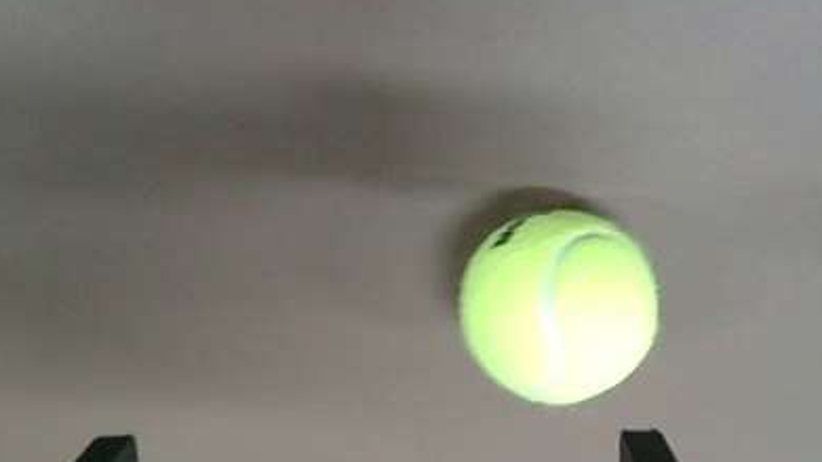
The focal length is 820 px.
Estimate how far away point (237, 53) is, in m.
0.277
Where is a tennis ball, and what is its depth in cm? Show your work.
Pixel: (561, 306)
Opposite edges: (463, 331), (655, 283)
Span in pixels = √((655 − 463)² + (331 − 283)²) = 198 px
Real span ≈ 6.6 cm
Distance = focal length × real span / span in pixels = 820 × 6.6 / 198 = 27.3 cm
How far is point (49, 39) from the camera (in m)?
0.274
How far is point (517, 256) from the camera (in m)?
0.258
